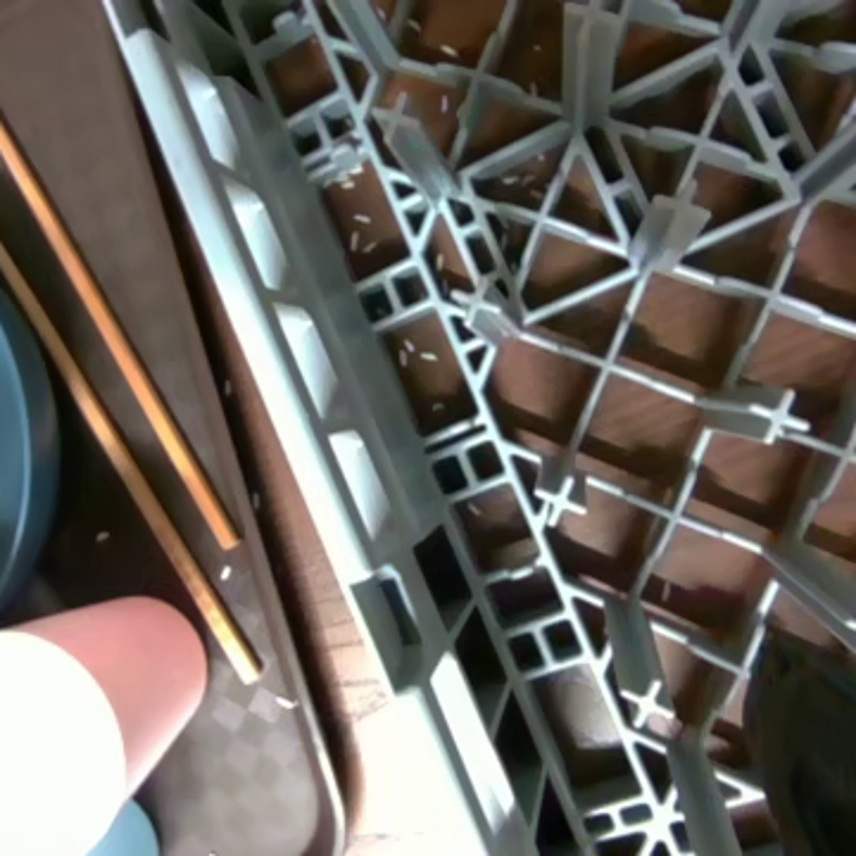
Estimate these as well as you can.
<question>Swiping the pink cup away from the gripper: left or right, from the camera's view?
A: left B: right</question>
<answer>A</answer>
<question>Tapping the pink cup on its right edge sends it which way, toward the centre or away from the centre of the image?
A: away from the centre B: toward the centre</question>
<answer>A</answer>
